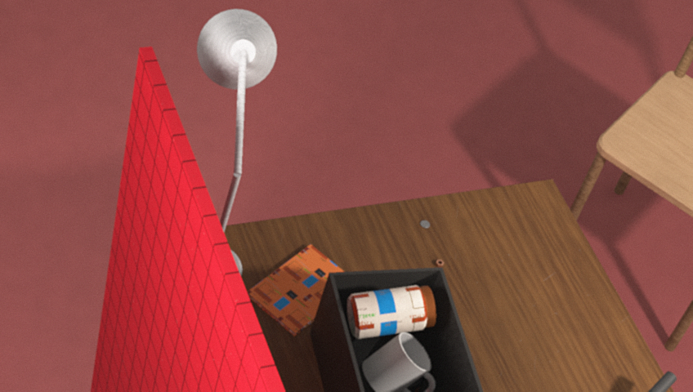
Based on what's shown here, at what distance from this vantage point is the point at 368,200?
3926mm

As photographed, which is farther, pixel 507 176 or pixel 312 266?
pixel 507 176

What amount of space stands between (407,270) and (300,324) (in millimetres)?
222

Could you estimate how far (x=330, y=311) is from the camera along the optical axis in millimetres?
2425

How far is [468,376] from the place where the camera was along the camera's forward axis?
2.371 meters

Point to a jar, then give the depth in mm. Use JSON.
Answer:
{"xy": [391, 311], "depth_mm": 2374}

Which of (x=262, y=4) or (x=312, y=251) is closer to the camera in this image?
(x=312, y=251)

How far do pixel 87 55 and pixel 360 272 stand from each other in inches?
73.32

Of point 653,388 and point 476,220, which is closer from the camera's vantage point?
point 653,388

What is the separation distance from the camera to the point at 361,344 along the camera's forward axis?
250.4cm

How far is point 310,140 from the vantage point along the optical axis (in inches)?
158.72

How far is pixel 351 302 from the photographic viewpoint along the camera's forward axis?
2.381 m

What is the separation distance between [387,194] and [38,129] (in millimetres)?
937

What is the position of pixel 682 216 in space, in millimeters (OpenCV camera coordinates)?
(945, 59, 4136)

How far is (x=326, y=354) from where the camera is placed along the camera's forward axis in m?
2.455

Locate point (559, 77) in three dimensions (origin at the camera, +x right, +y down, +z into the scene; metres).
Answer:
(0.640, -0.355, 4.424)

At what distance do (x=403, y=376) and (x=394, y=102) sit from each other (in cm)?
189.9

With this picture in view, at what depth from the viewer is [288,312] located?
2558 mm
